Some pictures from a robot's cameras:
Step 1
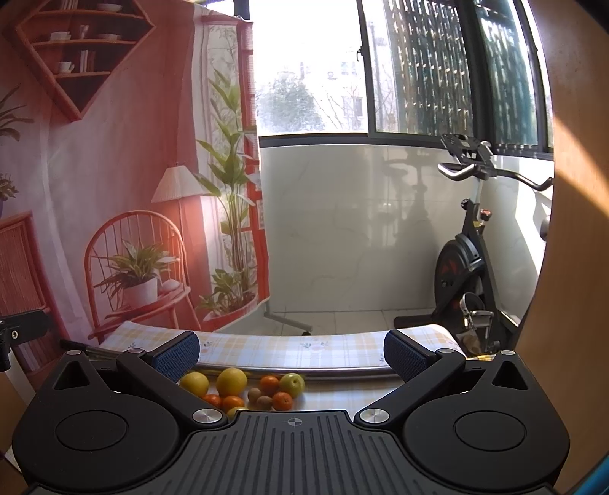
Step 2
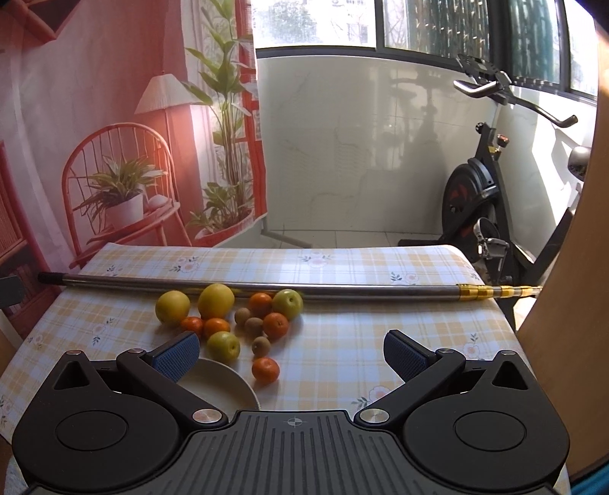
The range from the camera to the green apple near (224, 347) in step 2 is 36cm.
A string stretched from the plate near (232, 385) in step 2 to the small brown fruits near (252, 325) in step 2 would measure 10cm.
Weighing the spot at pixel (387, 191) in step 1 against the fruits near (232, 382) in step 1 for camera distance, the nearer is the fruits near (232, 382) in step 1.
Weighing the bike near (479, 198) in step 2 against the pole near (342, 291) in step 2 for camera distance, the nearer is the pole.
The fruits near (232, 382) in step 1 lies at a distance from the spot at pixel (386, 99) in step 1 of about 166cm.
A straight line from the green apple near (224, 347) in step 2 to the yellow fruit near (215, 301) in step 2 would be 9cm long.
